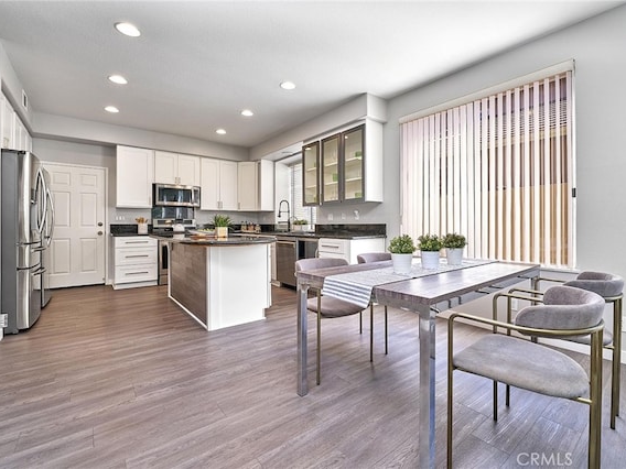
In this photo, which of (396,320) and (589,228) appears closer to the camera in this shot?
(589,228)

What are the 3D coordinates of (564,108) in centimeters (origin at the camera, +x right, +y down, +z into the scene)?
(215, -108, 259)

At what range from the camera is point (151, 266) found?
18.4 ft

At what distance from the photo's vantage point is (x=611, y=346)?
1.66 metres

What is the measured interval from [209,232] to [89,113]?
8.18ft

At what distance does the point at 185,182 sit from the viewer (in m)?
6.12

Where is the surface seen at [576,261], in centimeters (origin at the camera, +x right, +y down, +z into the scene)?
(222, 23, 254)

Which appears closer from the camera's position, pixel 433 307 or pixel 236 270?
pixel 433 307

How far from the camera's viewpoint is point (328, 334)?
3006mm

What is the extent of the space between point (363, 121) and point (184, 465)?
3.95 meters

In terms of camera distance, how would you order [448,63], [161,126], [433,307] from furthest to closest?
[161,126] > [448,63] > [433,307]

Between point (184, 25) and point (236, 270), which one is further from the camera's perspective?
point (236, 270)

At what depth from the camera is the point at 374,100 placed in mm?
4062

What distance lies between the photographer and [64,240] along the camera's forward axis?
5.33m

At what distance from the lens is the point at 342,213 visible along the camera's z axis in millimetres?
4999

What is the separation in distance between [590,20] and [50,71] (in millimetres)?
5212

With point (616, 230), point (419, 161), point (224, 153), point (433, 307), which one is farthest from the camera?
point (224, 153)

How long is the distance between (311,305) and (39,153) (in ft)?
18.1

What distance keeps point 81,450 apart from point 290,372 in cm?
117

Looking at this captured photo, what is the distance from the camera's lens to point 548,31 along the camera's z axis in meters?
2.63

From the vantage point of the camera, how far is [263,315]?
3.54 m

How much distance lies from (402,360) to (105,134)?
18.6ft

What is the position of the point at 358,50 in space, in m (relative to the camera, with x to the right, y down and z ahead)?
(0.44, -1.78, 2.99)
